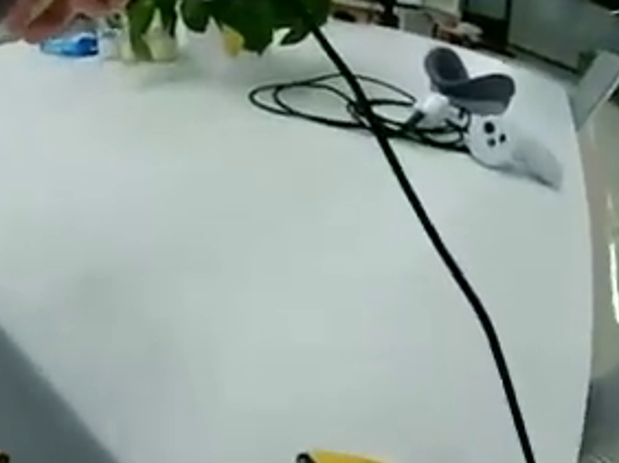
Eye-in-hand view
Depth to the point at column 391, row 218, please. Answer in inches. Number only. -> 15.4
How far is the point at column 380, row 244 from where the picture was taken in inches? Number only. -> 14.0
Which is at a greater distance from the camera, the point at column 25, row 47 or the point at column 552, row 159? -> point at column 25, row 47
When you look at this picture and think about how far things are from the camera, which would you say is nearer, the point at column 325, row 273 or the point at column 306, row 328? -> point at column 306, row 328
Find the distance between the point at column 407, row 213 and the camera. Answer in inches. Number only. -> 15.9
